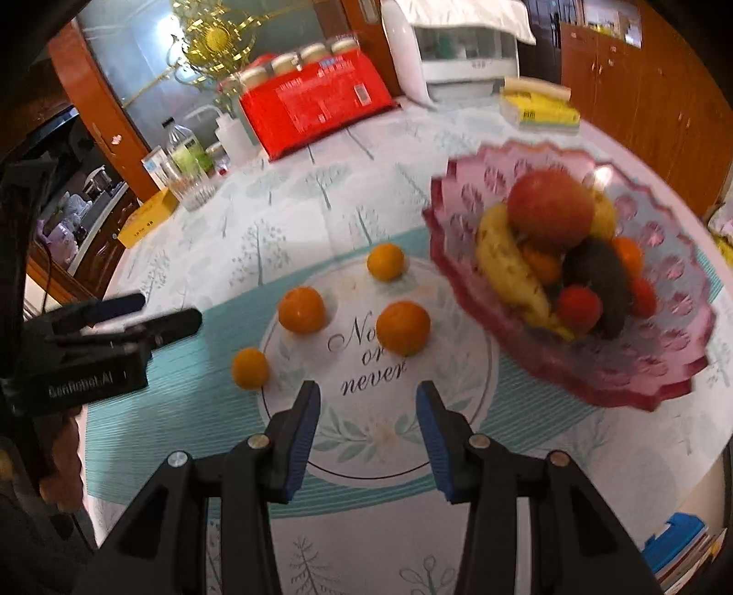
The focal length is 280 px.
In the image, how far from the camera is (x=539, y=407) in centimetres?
16.5

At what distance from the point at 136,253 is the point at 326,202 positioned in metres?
0.488

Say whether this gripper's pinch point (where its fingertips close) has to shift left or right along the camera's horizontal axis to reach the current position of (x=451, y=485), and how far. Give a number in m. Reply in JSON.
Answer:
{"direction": "right", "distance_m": 0.022}

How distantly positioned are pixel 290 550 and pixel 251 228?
1.241 ft

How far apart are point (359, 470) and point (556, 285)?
20.2 cm

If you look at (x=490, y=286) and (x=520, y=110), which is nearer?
(x=490, y=286)

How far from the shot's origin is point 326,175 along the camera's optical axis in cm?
38.1

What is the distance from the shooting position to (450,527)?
0.140 meters

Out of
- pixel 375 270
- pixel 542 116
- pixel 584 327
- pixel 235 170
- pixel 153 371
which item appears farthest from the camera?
pixel 235 170

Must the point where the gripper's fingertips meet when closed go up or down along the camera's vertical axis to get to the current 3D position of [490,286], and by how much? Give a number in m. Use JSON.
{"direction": "up", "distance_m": 0.055}

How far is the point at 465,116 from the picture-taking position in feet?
1.354

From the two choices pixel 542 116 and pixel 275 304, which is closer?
pixel 275 304

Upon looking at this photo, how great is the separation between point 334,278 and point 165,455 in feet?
0.862

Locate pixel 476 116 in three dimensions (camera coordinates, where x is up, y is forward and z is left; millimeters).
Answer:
(383, 408, -209)

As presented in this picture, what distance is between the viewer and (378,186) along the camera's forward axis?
1.094ft

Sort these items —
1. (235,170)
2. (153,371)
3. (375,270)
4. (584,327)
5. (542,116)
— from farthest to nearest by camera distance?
1. (235,170)
2. (542,116)
3. (153,371)
4. (375,270)
5. (584,327)

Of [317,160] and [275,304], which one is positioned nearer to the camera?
[275,304]

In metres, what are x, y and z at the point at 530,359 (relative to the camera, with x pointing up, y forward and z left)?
(-0.022, 0.118, -0.079)

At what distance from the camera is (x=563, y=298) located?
0.150 metres

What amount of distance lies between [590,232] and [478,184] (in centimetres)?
11.2

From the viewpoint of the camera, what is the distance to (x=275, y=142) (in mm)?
427

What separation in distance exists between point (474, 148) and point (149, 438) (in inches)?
22.82

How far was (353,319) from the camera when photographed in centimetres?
23.9

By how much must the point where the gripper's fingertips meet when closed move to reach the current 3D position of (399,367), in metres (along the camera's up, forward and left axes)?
(-0.003, 0.079, -0.023)

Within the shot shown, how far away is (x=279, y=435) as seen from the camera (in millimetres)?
81

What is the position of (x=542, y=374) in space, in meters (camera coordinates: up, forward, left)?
(-0.029, 0.114, -0.084)

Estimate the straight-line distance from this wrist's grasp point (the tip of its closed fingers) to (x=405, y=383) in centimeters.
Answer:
7.8
